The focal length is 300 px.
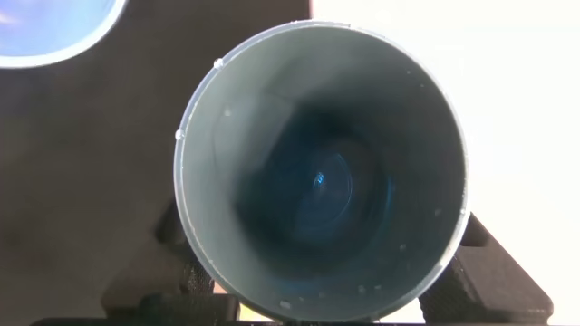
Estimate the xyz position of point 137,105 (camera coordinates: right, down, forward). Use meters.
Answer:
(-0.120, -0.049, 0.234)

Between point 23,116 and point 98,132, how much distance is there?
45mm

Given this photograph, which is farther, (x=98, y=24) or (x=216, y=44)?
(x=216, y=44)

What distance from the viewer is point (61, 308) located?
251 millimetres

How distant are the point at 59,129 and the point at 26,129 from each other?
0.017 metres

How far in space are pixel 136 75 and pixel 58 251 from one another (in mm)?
150

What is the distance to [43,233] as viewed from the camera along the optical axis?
21.3cm

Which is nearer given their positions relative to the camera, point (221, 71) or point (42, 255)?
point (221, 71)

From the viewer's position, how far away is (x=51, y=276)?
232 mm

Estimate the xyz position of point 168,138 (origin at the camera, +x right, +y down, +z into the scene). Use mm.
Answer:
(-110, -26, 270)

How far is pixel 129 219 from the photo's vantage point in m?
0.271

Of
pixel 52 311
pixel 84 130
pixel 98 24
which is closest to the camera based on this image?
pixel 98 24

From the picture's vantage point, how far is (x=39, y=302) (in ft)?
0.765

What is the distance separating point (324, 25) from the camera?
0.071m

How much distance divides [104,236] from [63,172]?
7.5cm

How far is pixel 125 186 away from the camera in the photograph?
9.97 inches

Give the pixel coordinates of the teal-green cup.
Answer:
[323,172]

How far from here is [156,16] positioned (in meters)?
0.219
